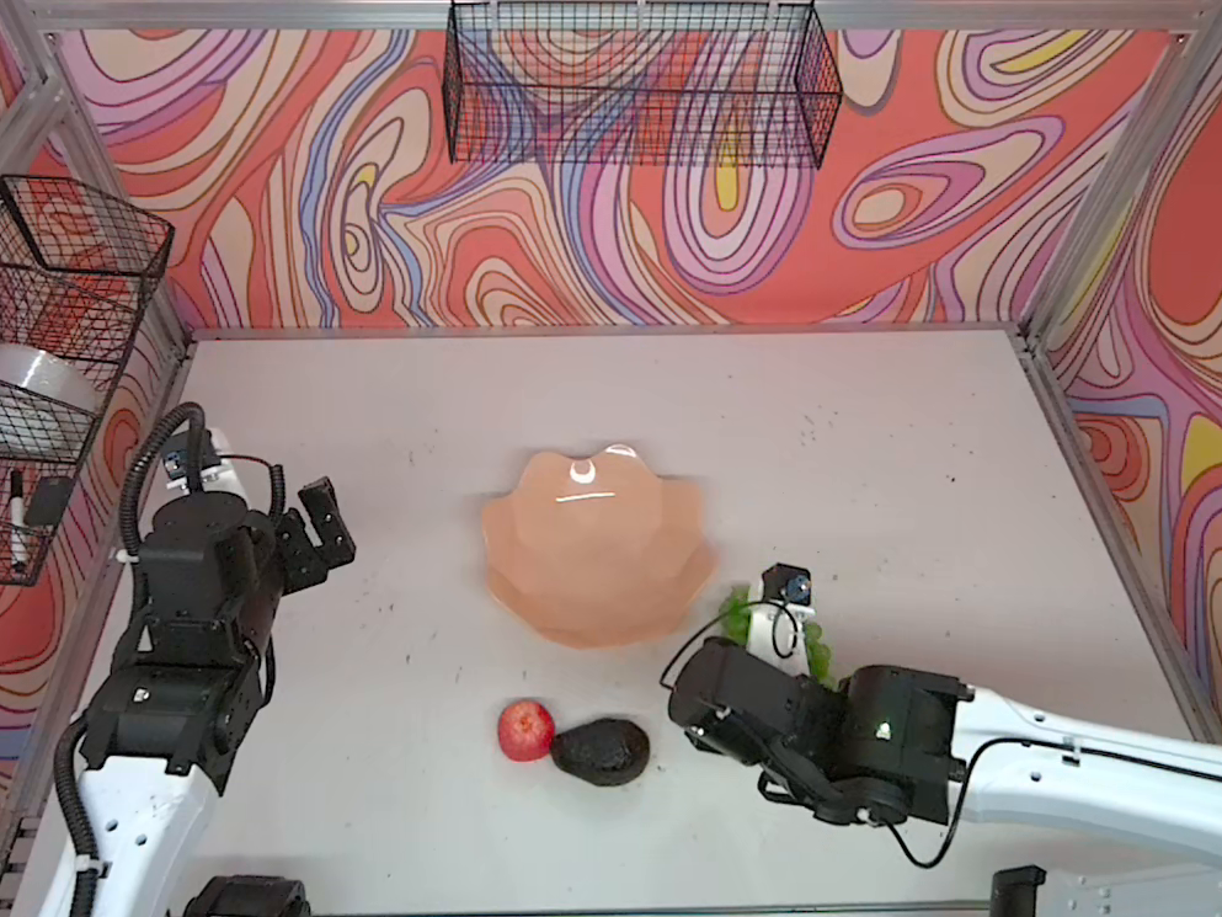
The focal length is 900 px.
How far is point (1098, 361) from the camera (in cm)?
115.5
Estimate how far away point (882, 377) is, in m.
1.21
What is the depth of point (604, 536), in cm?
100.7
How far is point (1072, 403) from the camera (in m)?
1.23
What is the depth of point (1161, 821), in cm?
45.1
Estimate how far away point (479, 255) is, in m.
1.19
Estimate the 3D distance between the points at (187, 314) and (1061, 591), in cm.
114.2
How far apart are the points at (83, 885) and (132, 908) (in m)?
0.03
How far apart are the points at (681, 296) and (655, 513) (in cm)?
36.9
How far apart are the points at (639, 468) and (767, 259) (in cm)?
37.0
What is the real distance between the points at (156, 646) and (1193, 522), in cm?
102.3
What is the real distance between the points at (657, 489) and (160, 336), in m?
0.71
